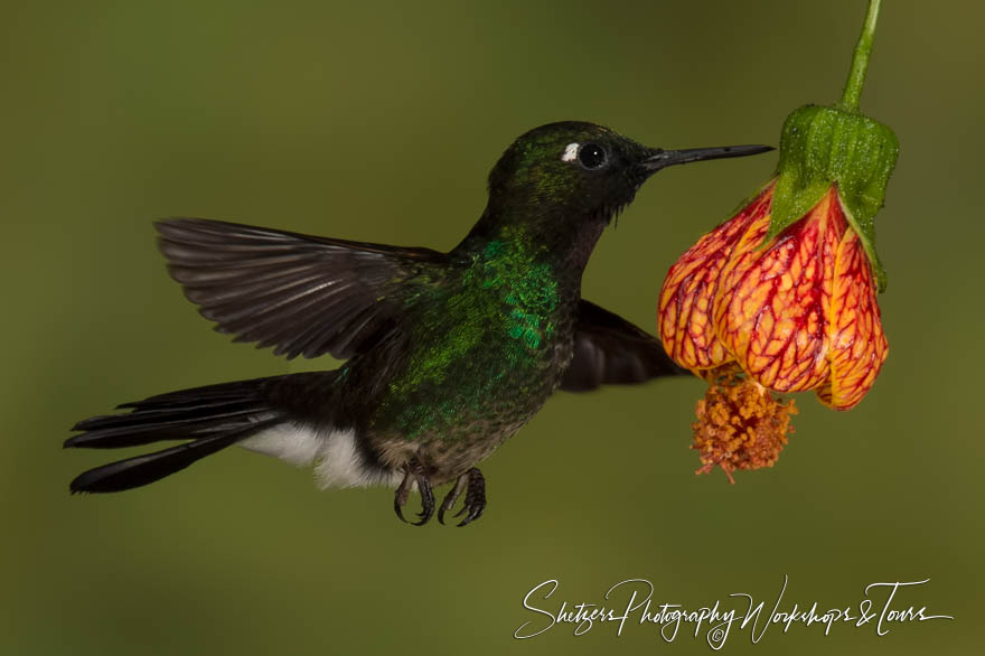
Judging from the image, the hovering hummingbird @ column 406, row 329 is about 11 cm long.
